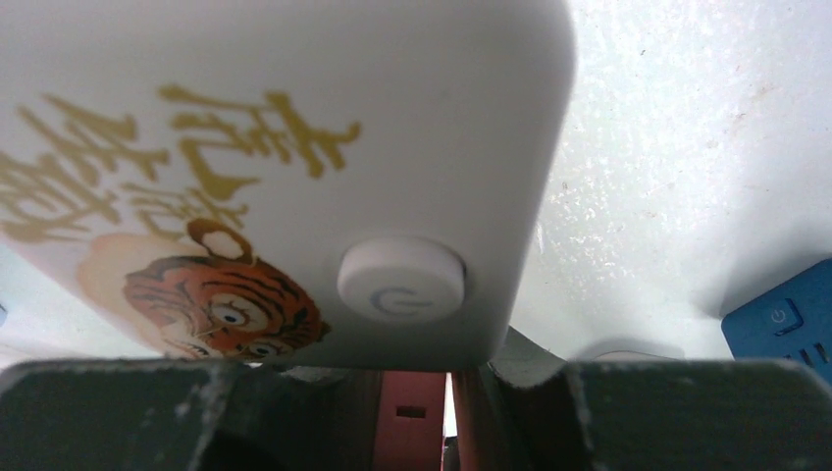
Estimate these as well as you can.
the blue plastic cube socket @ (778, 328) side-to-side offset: Right by 15.3 cm
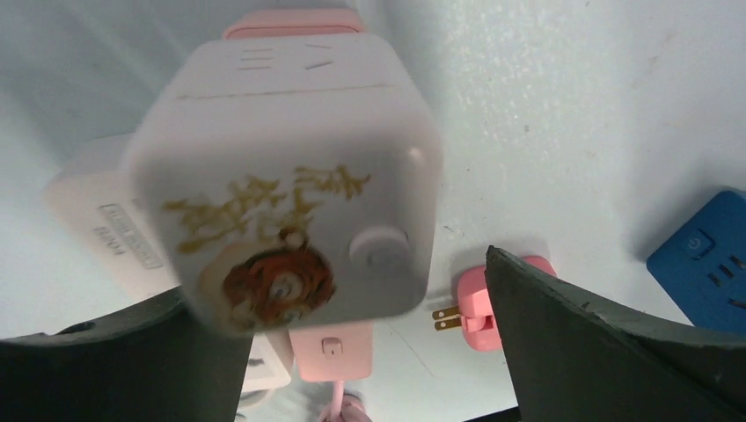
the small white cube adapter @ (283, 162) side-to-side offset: Left by 1.5 cm
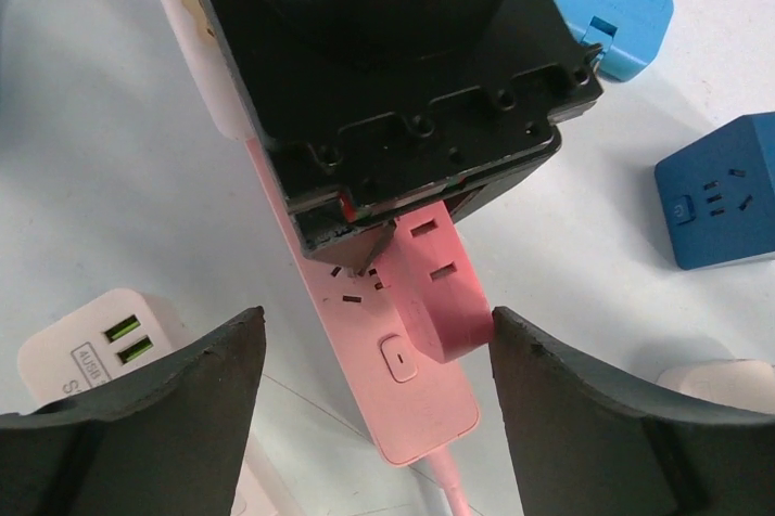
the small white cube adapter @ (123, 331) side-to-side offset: Left by 9.5 cm
